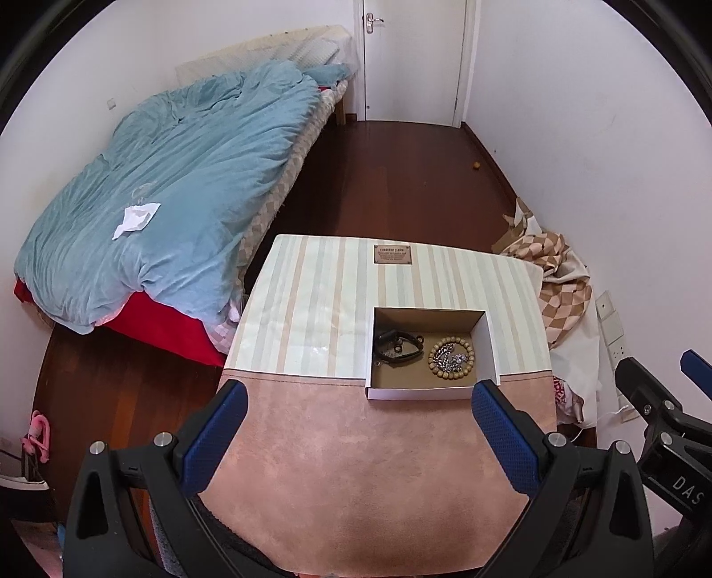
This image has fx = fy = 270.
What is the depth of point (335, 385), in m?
0.400
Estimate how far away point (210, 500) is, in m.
0.288
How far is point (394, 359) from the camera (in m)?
0.401
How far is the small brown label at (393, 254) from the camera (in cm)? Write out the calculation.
True size ≈ 7.4 cm
Edge pixels: (374, 254), (410, 254)
Size in the image = 410 - 374 = 36 px
Depth = focal length * true size / size in the image = 270 * 7.4 / 36 = 55.5 cm
